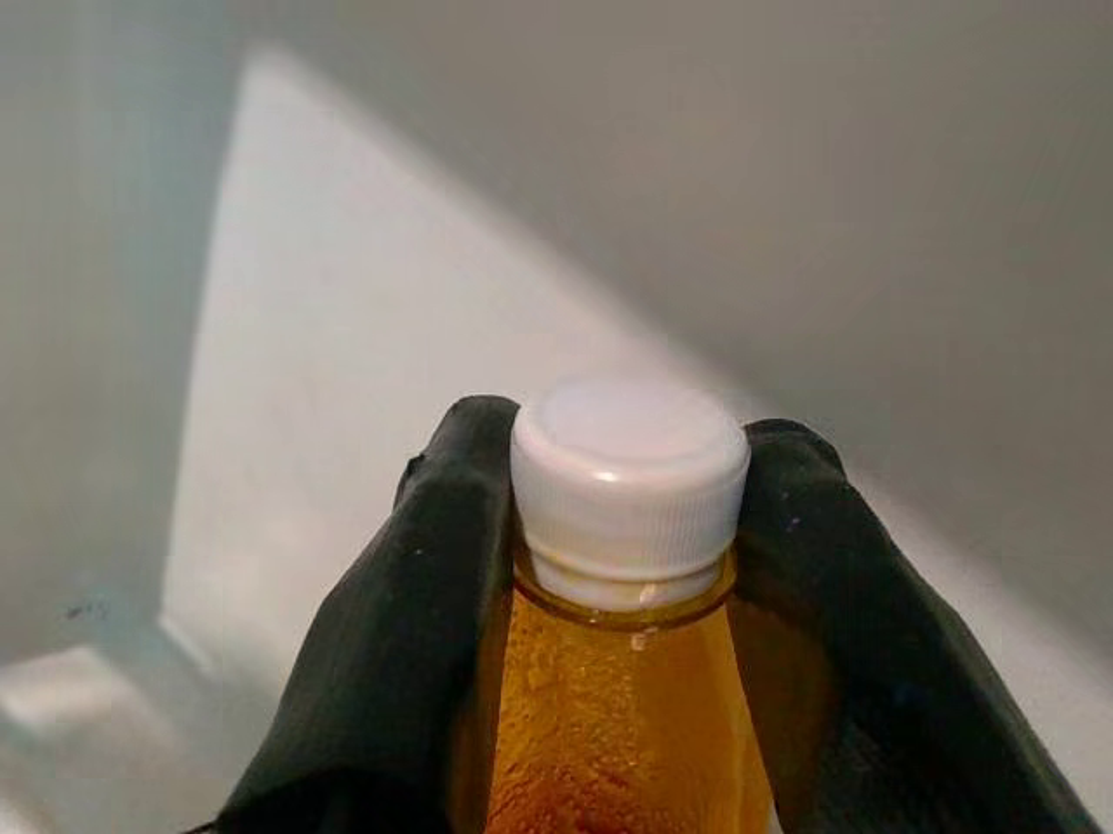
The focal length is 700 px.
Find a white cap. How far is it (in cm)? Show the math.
Location: (628, 464)
Opposite edges: (515, 493), (741, 493)
Apparent size = 741 − 515 = 226 px
True size ≈ 2.4 cm
Depth = focal length × true size ÷ apparent size = 700 × 2.4 ÷ 226 = 7.4 cm
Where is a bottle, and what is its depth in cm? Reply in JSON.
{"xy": [623, 716], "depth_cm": 7.9}
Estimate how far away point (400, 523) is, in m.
0.065
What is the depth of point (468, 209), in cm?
13.9
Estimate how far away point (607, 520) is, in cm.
7.0
